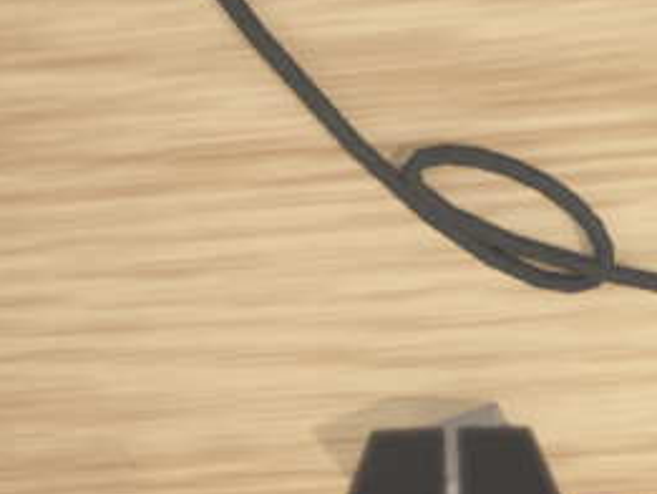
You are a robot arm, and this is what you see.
The spot at (x=164, y=253) — depth?
Relative to the camera, the spot at (x=164, y=253) sits at a depth of 12.0 inches.
Depth of the spot at (x=303, y=238) from the viewer?
The picture puts the spot at (x=303, y=238) at a depth of 11.6 inches.
Depth check: is the spot at (x=39, y=64) in front of the spot at (x=44, y=364) from the camera's point of view? Write 1 for yes and 0 for no.
1
Is distance camera to the spot at (x=398, y=225) smaller than 5.2 inches? Write 1 for yes and 0 for no.
0
What's the camera depth reading for the spot at (x=590, y=328)?
Looking through the camera, the spot at (x=590, y=328) is about 11.8 inches away.
